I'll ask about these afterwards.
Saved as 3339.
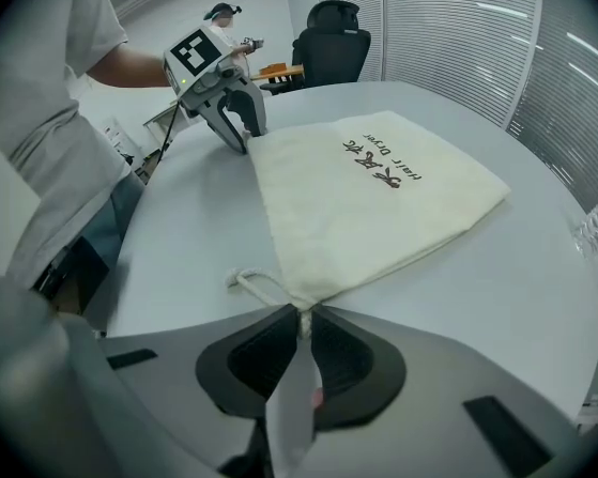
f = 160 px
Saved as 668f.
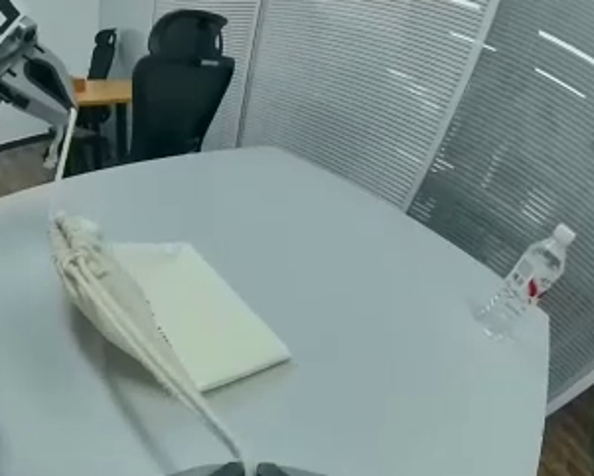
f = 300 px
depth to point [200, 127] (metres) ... 1.28
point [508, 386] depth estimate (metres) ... 0.41
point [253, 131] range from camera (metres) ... 1.84
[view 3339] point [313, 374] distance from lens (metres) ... 0.09
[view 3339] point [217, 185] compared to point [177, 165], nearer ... point [217, 185]
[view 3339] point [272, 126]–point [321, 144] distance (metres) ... 0.15
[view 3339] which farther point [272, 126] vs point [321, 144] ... point [272, 126]
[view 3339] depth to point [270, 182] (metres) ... 0.18
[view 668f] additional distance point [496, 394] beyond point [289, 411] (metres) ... 0.11
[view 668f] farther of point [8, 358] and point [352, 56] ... point [352, 56]
